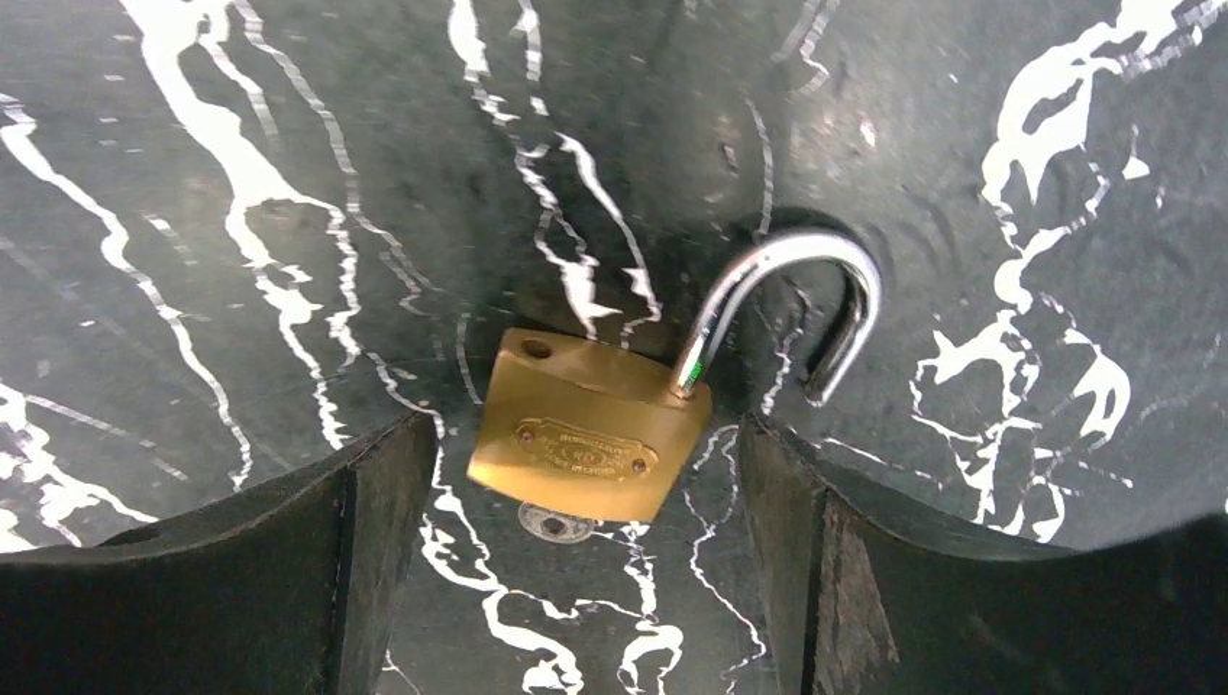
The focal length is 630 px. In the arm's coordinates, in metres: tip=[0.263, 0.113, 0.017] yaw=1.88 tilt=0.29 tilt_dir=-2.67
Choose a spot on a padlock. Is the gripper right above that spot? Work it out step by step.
Padlock: pixel (594, 416)
Where the gripper would land: (582, 428)
Error right in the picture ≈ 0.004 m
Error up in the picture ≈ 0.010 m
Picture right, in the arm's axes = (cos(yaw), sin(yaw)) = (cos(1.88), sin(1.88)) = (-0.304, 0.953)
Picture up, in the arm's axes = (-sin(yaw), cos(yaw)) = (-0.953, -0.304)
Move = error right × picture right + error up × picture up = 0.004 × (-0.304, 0.953) + 0.010 × (-0.953, -0.304) = (-0.011, 0.001) m
Goal = tip + move = (0.263, 0.113) + (-0.011, 0.001) = (0.252, 0.114) m
Length of the move = √((-0.011)² + 0.001²) = 0.011 m
Lined up (within 0.02 m)? 0.011 < 0.02, so yes
